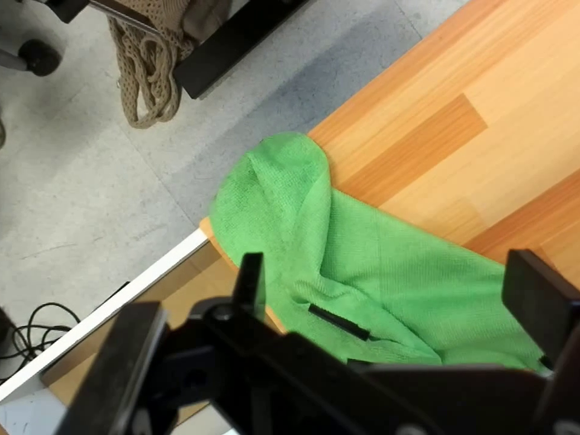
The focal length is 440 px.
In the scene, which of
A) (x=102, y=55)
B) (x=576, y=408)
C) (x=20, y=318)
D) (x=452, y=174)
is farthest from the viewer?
(x=20, y=318)

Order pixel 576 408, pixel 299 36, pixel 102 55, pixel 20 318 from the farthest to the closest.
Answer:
pixel 20 318 > pixel 102 55 > pixel 299 36 > pixel 576 408

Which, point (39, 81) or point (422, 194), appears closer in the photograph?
point (422, 194)

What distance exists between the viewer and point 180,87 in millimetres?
946

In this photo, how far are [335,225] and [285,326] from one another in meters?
0.097

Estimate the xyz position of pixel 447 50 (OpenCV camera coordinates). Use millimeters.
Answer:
(110, -116, 303)

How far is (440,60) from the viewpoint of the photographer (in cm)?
30.5

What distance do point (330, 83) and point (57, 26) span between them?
1.988ft

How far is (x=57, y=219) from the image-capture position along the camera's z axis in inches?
43.27

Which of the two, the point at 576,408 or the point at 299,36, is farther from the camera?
the point at 299,36

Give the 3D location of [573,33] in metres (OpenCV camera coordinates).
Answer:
(0.184, -0.120, 0.280)

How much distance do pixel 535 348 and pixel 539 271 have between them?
0.230 m

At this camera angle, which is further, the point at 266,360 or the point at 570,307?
the point at 570,307

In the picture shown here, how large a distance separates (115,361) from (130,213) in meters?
1.019

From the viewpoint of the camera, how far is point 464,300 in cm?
32.4

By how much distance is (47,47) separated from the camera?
977 mm

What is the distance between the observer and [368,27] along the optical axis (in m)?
0.853

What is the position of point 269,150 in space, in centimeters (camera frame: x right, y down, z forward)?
(-1.6, -5.3, 34.8)

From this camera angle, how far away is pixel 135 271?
3.572 feet

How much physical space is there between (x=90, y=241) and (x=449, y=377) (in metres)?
1.129

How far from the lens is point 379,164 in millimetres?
330

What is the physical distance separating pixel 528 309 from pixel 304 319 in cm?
23.7

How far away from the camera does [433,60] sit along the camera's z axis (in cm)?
30.7
